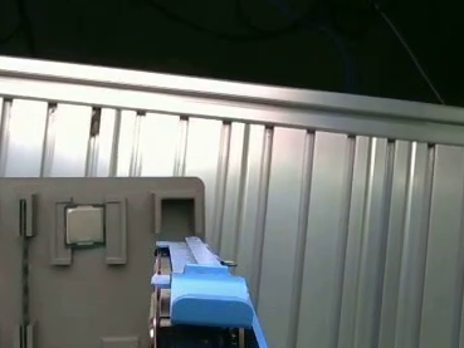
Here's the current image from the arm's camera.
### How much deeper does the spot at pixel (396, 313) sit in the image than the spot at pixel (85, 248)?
Roughly 6.5 cm.

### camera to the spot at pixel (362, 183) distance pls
Approximately 48.8 cm.

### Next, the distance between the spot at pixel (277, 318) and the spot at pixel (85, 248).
I'd say 18.7 cm.

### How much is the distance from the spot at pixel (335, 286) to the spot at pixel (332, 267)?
approx 1.9 cm

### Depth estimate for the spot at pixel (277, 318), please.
The depth is 46.5 cm.

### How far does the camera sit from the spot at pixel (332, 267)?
I'd say 47.8 cm.

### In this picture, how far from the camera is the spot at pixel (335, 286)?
Approximately 47.8 cm.

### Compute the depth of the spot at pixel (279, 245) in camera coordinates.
The camera is 46.9 cm from the spot at pixel (279, 245).

